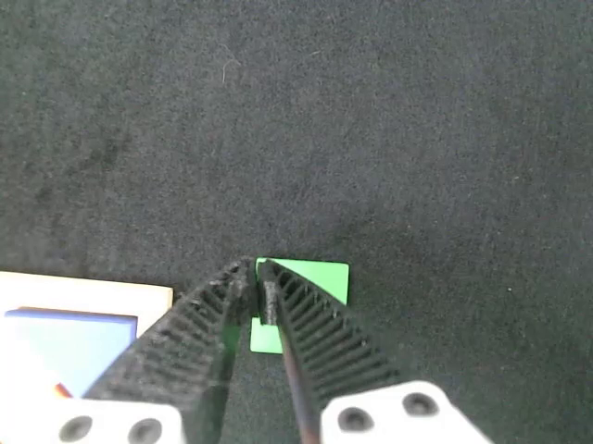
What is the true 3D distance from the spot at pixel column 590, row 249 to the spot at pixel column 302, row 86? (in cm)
The real-world distance between the spot at pixel column 590, row 249 and the spot at pixel column 302, row 86 is approximately 14.0 cm.
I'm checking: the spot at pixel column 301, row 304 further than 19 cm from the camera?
Nope
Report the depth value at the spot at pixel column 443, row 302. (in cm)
From where the picture was taken, the spot at pixel column 443, row 302 is about 17.3 cm away.
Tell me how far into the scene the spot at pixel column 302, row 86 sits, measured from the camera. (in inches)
Measured from the camera, the spot at pixel column 302, row 86 is 6.7 in away.
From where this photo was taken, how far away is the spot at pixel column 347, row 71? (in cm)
The range from the camera to the spot at pixel column 347, row 71 is 17.2 cm.
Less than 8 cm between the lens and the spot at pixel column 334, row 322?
Nope
